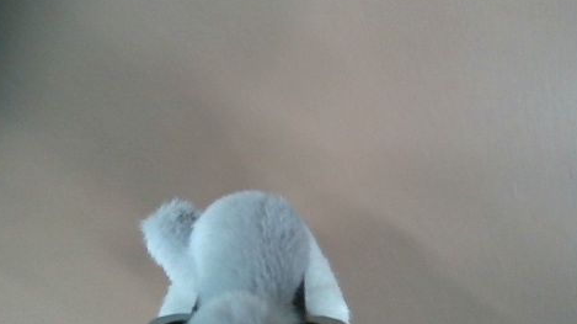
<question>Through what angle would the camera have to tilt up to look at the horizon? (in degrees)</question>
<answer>about 72°</answer>
